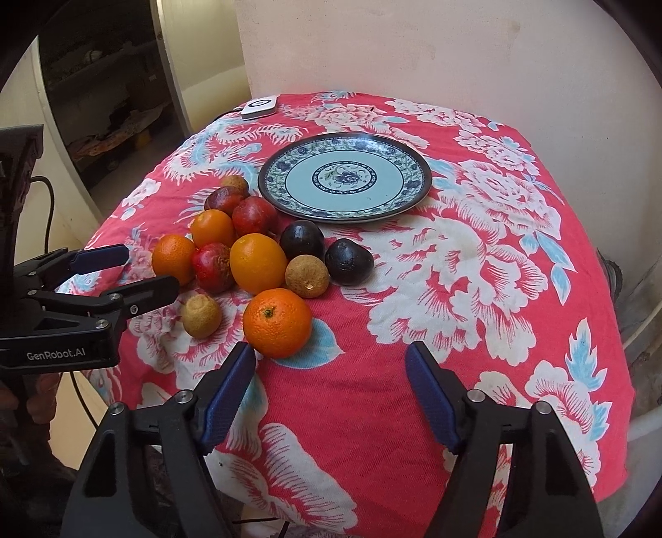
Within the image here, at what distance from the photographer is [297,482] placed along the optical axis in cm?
8.7

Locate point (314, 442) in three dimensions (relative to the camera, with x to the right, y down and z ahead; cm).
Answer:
(-0.8, 7.5, 9.9)

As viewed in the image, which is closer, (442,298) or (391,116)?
(442,298)

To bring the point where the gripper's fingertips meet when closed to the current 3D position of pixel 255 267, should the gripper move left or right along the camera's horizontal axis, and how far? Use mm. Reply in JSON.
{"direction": "left", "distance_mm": 41}

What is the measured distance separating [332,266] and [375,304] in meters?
0.032

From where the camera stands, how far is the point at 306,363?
0.403 ft

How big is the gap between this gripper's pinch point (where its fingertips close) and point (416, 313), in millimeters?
50

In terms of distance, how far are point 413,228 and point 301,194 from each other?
0.310ft

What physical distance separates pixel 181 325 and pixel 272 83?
0.513 meters

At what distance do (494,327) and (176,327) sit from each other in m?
0.194

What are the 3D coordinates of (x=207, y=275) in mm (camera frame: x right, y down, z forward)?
(-72, -1, 135)

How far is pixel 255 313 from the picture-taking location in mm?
115

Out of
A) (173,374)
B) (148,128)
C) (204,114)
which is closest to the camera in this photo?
(173,374)

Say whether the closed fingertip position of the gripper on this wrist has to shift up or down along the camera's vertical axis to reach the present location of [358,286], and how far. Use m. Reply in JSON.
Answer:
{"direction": "up", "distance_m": 0.032}

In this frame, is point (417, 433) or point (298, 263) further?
point (298, 263)

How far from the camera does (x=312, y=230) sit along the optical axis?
14.8 centimetres

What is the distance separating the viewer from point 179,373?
0.391 feet

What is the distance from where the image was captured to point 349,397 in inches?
4.42

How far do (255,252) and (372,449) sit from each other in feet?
0.375

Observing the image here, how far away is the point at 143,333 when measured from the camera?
0.135 metres

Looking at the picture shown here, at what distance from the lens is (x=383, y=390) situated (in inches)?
4.45

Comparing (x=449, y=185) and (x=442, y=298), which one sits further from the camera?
(x=449, y=185)

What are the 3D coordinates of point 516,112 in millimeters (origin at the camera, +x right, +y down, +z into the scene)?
(346, -312, 306)

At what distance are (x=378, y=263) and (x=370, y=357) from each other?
2.34 inches

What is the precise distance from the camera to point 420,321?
0.132 m

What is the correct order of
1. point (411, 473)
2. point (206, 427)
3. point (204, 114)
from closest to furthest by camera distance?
point (206, 427) → point (411, 473) → point (204, 114)

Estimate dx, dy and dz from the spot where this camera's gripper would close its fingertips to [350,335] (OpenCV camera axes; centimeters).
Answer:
(0.8, -0.7, 0.2)
